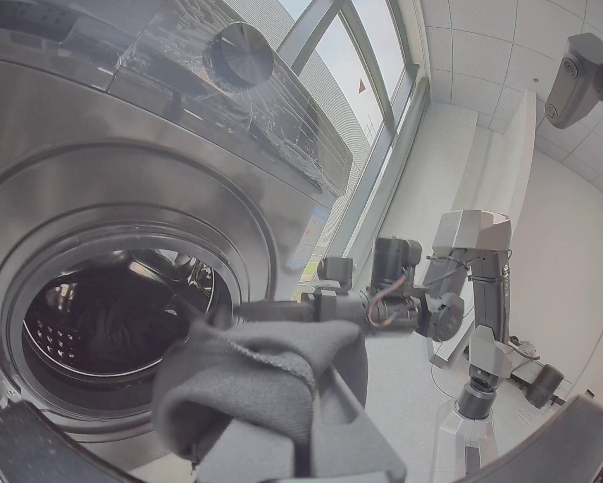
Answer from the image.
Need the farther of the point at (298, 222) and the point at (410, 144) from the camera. the point at (410, 144)
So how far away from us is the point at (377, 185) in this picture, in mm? 2104 millimetres
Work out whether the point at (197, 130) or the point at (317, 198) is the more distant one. the point at (317, 198)
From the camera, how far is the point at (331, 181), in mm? 322 millimetres
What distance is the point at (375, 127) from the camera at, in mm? 1833 millimetres
